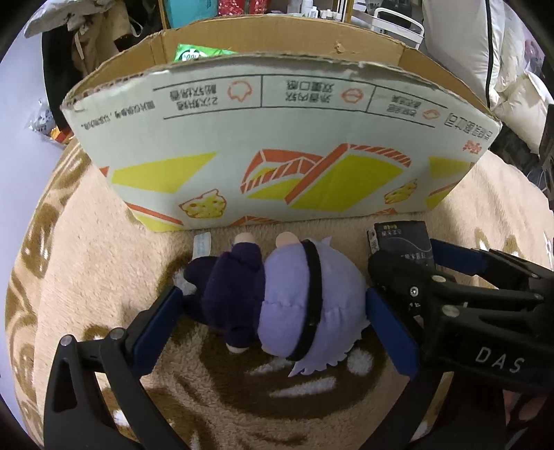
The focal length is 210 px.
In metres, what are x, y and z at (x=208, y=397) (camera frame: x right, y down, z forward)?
(-0.041, 0.106, 0.096)

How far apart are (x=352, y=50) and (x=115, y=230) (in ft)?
0.877

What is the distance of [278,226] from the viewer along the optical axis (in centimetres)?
14.6

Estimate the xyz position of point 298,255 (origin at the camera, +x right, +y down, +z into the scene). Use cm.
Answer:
(1.2, 1.4, 10.2)

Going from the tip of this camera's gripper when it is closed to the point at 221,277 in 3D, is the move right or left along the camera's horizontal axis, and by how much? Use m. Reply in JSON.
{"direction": "left", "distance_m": 0.024}

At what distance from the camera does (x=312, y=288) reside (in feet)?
0.301

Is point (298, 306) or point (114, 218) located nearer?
point (298, 306)

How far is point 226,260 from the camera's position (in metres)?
0.101

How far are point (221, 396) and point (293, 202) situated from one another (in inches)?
5.09

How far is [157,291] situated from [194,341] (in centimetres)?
4.0

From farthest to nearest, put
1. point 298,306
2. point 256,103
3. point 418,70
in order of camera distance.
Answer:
point 418,70 > point 298,306 > point 256,103

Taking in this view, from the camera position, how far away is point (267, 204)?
12.3 centimetres

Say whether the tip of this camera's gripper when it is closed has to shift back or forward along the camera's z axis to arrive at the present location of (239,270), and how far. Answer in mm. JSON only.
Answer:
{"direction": "back", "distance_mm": 31}

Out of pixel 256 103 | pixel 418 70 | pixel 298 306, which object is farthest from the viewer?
pixel 418 70

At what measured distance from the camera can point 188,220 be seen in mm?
127

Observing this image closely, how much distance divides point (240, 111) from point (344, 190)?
0.249 ft

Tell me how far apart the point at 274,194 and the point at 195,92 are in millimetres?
69

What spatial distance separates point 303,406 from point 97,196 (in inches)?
9.51

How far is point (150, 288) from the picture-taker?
4.73 inches

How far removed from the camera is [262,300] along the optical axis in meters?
0.092

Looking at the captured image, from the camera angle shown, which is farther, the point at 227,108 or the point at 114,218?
the point at 114,218

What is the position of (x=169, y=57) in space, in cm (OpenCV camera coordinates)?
(-9.4, -15.3, 13.1)

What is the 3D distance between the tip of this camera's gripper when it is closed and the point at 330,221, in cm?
5.9

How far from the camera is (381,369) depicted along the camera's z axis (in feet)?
0.349

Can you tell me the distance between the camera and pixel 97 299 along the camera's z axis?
111 mm

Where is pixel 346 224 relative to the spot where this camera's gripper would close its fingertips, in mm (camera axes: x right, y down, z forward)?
(53, -35, 19)
